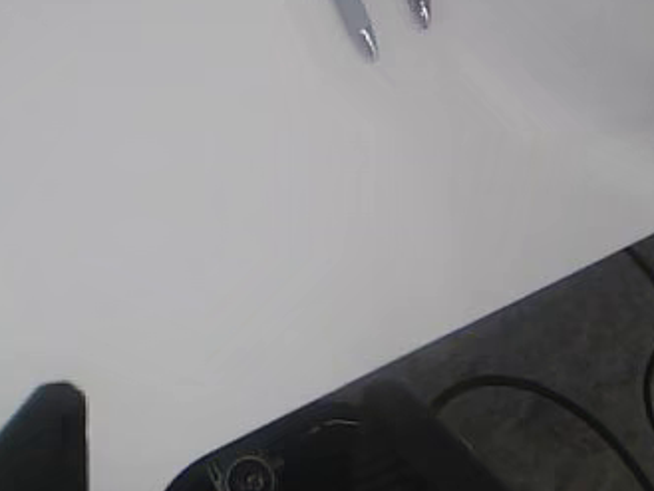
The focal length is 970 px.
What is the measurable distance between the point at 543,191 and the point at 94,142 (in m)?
0.226

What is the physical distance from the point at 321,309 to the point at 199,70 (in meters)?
0.125

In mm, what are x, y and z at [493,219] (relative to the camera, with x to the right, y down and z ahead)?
(81, -13, 493)

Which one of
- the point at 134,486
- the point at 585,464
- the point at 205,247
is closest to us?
the point at 134,486

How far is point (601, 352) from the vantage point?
1.346 metres

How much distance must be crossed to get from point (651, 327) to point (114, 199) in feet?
3.592

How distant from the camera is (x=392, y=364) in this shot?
0.463 meters

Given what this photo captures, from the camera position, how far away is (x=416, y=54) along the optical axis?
493 millimetres

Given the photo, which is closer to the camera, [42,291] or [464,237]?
[42,291]

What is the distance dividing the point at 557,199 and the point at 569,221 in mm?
12

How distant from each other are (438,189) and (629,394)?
0.957 meters

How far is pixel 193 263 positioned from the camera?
1.428 feet

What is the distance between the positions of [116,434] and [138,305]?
5.5 cm

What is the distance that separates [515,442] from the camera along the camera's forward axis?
128.4cm

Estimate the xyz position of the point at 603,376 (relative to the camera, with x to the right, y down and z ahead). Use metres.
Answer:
(0.354, 0.168, 1.341)

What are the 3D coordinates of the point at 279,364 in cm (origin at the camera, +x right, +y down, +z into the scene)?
(-2.1, 5.3, 44.0)

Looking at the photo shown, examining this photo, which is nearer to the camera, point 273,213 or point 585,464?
point 273,213

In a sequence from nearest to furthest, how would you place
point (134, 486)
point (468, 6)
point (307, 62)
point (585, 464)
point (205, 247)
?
1. point (134, 486)
2. point (205, 247)
3. point (307, 62)
4. point (468, 6)
5. point (585, 464)

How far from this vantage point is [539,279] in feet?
1.636

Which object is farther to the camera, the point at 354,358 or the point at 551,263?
the point at 551,263

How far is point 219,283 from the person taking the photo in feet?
1.436

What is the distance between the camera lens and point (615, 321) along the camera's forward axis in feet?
4.470

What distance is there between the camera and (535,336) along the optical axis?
4.316 ft
